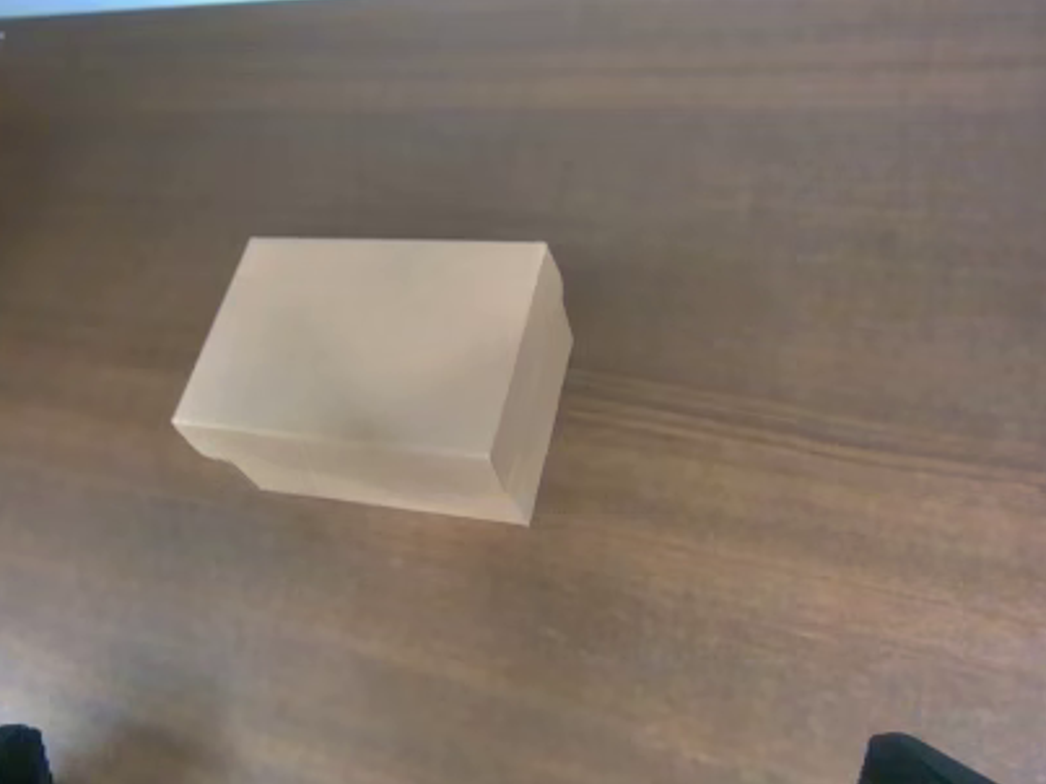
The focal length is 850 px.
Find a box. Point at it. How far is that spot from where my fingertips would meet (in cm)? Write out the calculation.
Where the fingertips would meet: at (455, 769), depth ~ 9.5 cm
Box: at (375, 385), depth ~ 45.4 cm
Ahead = object depth - fingertip depth = 45.4 - 9.5 = 35.9 cm
Right of the fingertips ~ -4.4 cm
Down from the fingertips ~ -7.5 cm
Distance = sqrt(ahead**2 + right**2 + down**2) = sqrt(35.9**2 + (-4.4)**2 + (-7.5)**2) = 36.9 cm
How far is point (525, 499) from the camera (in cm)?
49.2
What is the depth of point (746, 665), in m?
0.437
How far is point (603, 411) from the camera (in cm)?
52.6
